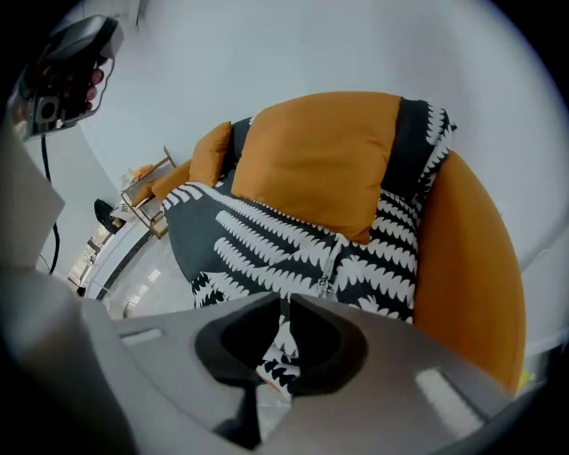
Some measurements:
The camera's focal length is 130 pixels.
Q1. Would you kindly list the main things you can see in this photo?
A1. I can see a sofa with orange cushions and a black-and-white throw, a pale wall, a handheld dark device with a cable, some furniture in the background, and the gripper in the foreground.

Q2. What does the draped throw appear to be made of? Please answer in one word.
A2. Fabric

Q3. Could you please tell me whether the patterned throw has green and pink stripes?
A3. No, the patterned throw is black and white.

Q4. I want to know how far the black-and-white blanket at (266,235) is from the orange cushion at (324,160). Tell me briefly.
A4. I get 9.0 inches.

Q5. Is the orange cushion at (324,160) more in the foreground than the surface at (389,267)? Reply YES or NO.
A5. NO

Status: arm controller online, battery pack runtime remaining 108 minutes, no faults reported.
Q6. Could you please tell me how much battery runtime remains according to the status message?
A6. The status message says that 108 minutes of battery runtime remain.

Q7. Who's farther from the camera here, the black-and-white blanket at (266,235) or the surface at (338,197)? Tell me briefly.
A7. It's the black-and-white blanket at (266,235).

